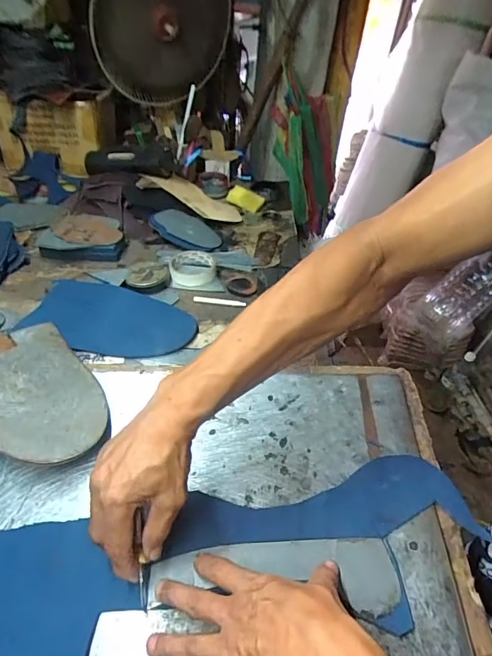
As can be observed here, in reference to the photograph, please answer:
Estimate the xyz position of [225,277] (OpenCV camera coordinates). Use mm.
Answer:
(-38, -93, 745)

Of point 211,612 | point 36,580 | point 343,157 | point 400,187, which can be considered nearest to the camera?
point 211,612

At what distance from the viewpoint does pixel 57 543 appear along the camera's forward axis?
38.5 centimetres

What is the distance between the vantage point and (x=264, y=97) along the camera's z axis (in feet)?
3.331

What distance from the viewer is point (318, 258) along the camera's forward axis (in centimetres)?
35.9

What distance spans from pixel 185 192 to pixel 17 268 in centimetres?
39.3

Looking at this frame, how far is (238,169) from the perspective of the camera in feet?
3.573

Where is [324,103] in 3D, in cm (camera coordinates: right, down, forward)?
(19.7, -56.3, 103.0)

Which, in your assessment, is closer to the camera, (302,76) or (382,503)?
(382,503)

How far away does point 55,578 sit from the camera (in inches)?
14.61

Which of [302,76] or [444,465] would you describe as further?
[444,465]

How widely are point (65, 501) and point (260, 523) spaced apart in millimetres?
200

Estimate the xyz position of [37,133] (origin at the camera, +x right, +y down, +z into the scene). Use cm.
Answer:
(-49.9, -46.7, 98.3)

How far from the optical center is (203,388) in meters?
0.343

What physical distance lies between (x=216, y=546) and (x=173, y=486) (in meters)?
0.095

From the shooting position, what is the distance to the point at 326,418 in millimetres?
482

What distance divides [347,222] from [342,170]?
0.439m

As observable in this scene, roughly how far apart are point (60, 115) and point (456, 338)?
1519 mm

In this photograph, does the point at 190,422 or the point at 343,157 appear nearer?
the point at 190,422

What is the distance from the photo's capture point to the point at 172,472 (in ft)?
1.092

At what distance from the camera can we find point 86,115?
971 millimetres

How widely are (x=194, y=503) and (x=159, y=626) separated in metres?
0.101

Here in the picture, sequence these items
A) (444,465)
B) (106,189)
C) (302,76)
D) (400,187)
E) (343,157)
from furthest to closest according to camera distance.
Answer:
(343,157) → (400,187) → (444,465) → (302,76) → (106,189)
